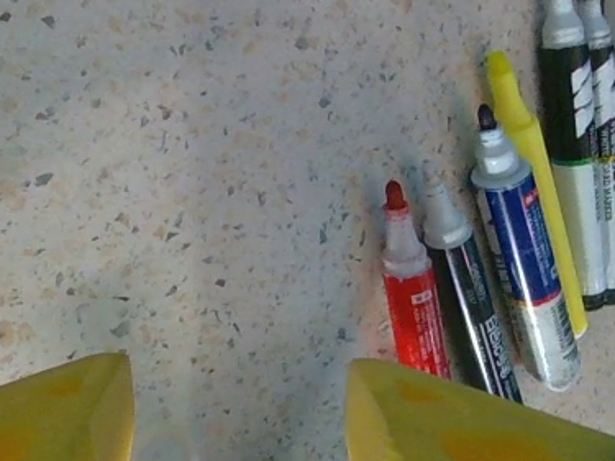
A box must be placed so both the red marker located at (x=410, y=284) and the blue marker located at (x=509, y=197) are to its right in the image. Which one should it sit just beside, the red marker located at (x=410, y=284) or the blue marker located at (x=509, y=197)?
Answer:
The red marker.
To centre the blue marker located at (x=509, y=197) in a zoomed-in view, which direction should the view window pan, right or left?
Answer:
Right.
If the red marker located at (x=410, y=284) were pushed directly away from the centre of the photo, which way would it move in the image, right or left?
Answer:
Right.
